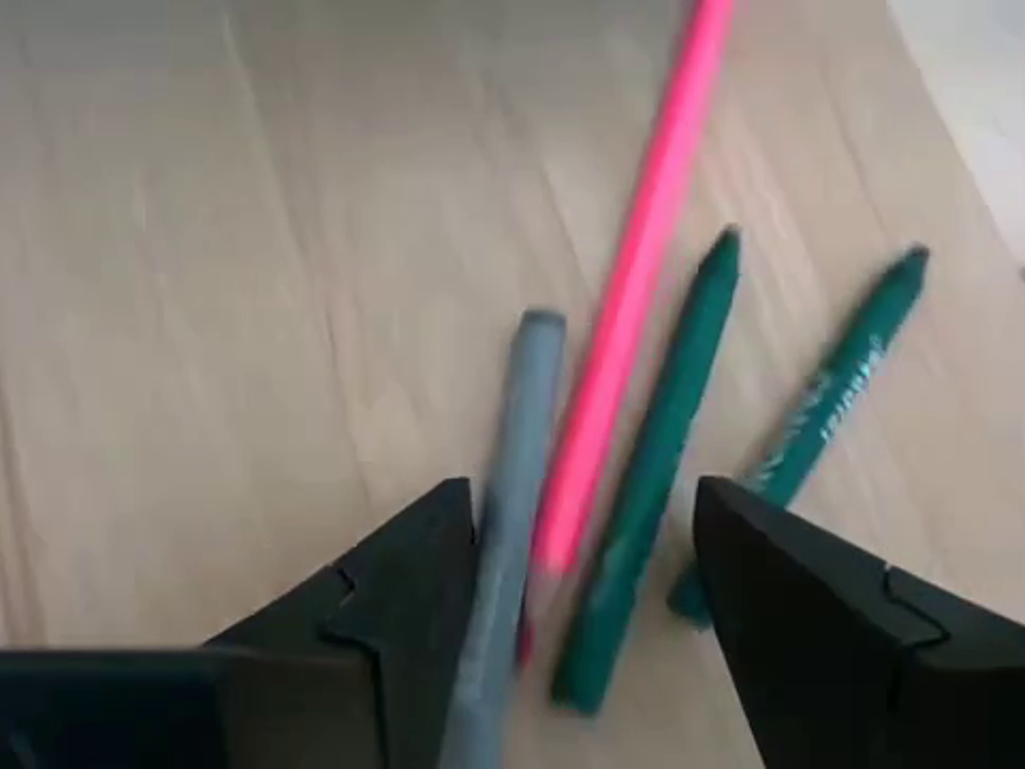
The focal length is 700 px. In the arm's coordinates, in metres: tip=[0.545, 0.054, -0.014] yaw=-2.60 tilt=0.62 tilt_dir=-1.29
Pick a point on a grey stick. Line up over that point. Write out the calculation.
Grey stick: at (507, 503)
Spot straight below the gripper: (581, 507)
Error right in the picture ≈ -0.014 m
Error up in the picture ≈ 0.000 m
Picture right, in the arm's axes = (cos(yaw), sin(yaw)) = (cos(-2.60), sin(-2.60)) = (-0.857, -0.516)
Picture up, in the arm's axes = (-sin(yaw), cos(yaw)) = (0.516, -0.857)
Move = error right · picture right + error up · picture up = -0.014 · (-0.857, -0.516) + 0.000 · (0.516, -0.857) = (0.012, 0.007) m
New position = tip + move = (0.545, 0.054) + (0.012, 0.007) = (0.557, 0.061) m
Distance to move = √(0.012² + 0.007²) = 0.014 m
Lined up to begin with (within 0.02 m)? 0.014 < 0.02, so yes
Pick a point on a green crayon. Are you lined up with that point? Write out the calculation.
Green crayon: at (650, 503)
Spot straight below the gripper: (581, 507)
Error right in the picture ≈ 0.006 m
Error up in the picture ≈ 0.001 m
Picture right, in the arm's axes = (cos(yaw), sin(yaw)) = (cos(-2.60), sin(-2.60)) = (-0.857, -0.516)
Picture up, in the arm's axes = (-sin(yaw), cos(yaw)) = (0.516, -0.857)
Move = error right · picture right + error up · picture up = 0.006 · (-0.857, -0.516) + 0.001 · (0.516, -0.857) = (-0.005, -0.004) m
New position = tip + move = (0.545, 0.054) + (-0.005, -0.004) = (0.540, 0.050) m
Distance to move = √((-0.005)² + (-0.004)²) = 0.006 m
Lined up (within 0.02 m)? 0.006 < 0.02, so yes
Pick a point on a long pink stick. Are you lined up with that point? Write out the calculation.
Long pink stick: at (628, 280)
Spot straight below the gripper: (581, 507)
Error right in the picture ≈ 0.004 m
Error up in the picture ≈ 0.035 m
Picture right, in the arm's axes = (cos(yaw), sin(yaw)) = (cos(-2.60), sin(-2.60)) = (-0.857, -0.516)
Picture up, in the arm's axes = (-sin(yaw), cos(yaw)) = (0.516, -0.857)
Move = error right · picture right + error up · picture up = 0.004 · (-0.857, -0.516) + 0.035 · (0.516, -0.857) = (0.015, -0.032) m
New position = tip + move = (0.545, 0.054) + (0.015, -0.032) = (0.560, 0.022) m
Distance to move = √(0.015² + (-0.032)²) = 0.035 m
Lined up (within 0.02 m)? 0.035 ≥ 0.02, so no
